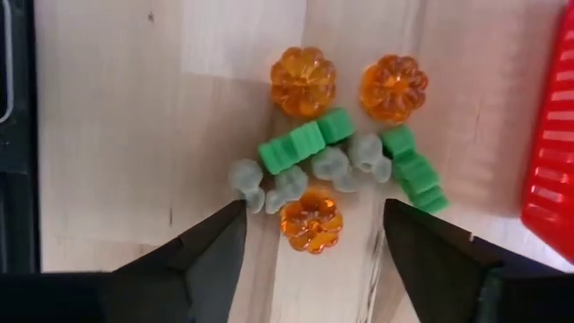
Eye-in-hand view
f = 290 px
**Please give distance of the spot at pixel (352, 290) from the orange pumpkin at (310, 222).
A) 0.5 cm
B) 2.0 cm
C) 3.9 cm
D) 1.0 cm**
C

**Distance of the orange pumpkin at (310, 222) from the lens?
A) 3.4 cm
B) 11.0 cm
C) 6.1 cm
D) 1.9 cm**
B

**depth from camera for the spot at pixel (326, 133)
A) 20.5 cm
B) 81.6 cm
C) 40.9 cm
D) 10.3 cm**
D

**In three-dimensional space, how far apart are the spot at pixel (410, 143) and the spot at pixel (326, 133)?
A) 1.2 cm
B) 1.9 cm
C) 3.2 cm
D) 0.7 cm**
C

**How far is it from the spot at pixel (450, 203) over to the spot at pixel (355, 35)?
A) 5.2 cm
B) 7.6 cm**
B

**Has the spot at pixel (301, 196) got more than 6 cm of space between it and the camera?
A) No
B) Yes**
B

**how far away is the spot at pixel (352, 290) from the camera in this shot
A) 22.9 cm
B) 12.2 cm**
B

